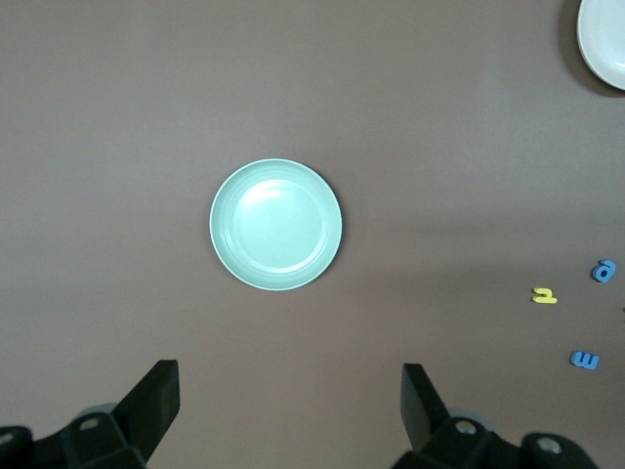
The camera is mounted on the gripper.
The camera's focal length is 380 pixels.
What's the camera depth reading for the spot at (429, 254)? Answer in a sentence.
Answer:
The depth of the spot at (429, 254) is 59.4 cm.
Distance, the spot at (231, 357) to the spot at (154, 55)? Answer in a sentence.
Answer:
distance from the spot at (231, 357) to the spot at (154, 55) is roughly 48.7 cm
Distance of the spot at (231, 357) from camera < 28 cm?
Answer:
no
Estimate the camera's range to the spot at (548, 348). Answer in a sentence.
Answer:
The spot at (548, 348) is at a depth of 61.0 cm.
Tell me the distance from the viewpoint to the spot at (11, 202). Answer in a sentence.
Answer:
The spot at (11, 202) sits 60.1 cm from the camera.
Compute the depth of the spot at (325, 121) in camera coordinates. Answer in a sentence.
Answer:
The spot at (325, 121) is at a depth of 57.2 cm.
